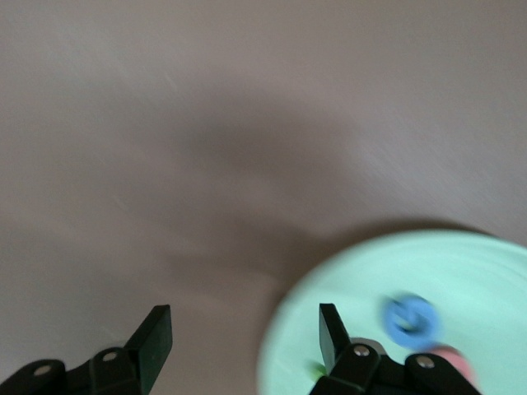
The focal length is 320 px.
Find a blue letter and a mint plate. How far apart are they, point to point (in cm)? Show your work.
Blue letter: pixel (410, 320), depth ≈ 18.9 cm
Mint plate: pixel (460, 271), depth ≈ 18.0 cm
Offset across the image ≈ 4.0 cm
Depth offset = 18.9 - 18.0 = 0.9 cm
Distance = √(offset across the image² + depth offset²) = √(4.0² + 0.9²) = 4.1 cm
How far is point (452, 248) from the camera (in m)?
0.173
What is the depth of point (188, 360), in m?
0.230
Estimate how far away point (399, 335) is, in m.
0.190
